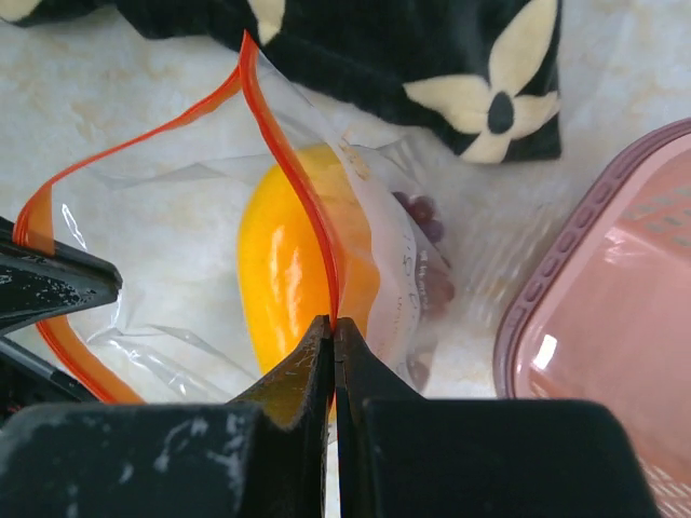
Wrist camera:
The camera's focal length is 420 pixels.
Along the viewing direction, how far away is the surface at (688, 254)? 0.345 m
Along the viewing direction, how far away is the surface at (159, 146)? 0.445 m
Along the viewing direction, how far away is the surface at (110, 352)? 0.444 m
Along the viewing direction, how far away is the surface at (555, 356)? 0.371 m
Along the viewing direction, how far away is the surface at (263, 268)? 0.211 m
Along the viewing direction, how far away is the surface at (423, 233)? 0.394 m
